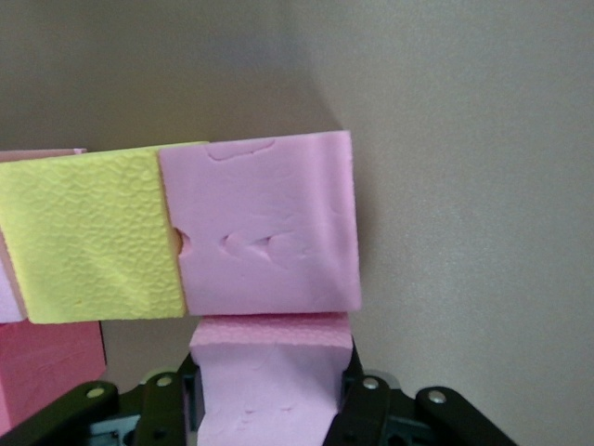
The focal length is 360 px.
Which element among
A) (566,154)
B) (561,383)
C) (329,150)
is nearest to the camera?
(329,150)

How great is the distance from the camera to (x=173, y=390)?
0.11 m

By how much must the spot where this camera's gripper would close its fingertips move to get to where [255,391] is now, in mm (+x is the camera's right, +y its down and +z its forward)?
(-5, -5, -39)

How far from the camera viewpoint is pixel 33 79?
173 millimetres

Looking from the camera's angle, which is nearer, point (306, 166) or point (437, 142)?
point (306, 166)

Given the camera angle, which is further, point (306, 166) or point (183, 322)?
point (183, 322)

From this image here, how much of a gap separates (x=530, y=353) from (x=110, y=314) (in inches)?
7.60

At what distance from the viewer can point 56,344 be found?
0.539ft

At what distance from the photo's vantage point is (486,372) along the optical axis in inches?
7.25

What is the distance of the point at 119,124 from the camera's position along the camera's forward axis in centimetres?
17.3

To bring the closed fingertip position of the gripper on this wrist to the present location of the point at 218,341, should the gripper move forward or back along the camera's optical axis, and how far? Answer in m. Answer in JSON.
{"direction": "back", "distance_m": 0.043}

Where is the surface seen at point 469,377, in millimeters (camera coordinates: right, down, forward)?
(88, 78, 186)

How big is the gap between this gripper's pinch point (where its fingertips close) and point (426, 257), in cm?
8.6

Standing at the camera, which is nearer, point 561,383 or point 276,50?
point 276,50

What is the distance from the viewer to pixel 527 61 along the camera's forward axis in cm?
14.6

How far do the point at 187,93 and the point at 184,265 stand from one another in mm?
87

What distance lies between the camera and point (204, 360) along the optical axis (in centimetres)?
12.4

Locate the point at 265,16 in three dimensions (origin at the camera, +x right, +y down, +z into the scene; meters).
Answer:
(-0.015, -0.091, 0.154)

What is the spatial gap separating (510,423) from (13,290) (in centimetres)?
23.7

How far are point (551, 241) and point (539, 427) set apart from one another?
10.3cm

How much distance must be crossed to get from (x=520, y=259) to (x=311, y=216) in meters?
0.11

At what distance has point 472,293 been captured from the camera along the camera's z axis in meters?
0.17

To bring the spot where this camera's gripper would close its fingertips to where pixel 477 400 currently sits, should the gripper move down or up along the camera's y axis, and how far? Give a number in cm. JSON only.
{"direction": "down", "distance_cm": 2.9}

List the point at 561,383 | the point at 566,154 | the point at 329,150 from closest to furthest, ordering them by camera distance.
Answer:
the point at 329,150
the point at 566,154
the point at 561,383

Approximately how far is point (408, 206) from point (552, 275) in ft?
0.25

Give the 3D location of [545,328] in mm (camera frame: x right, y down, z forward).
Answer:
(120, 50, 174)

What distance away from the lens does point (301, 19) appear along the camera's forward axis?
0.15 m
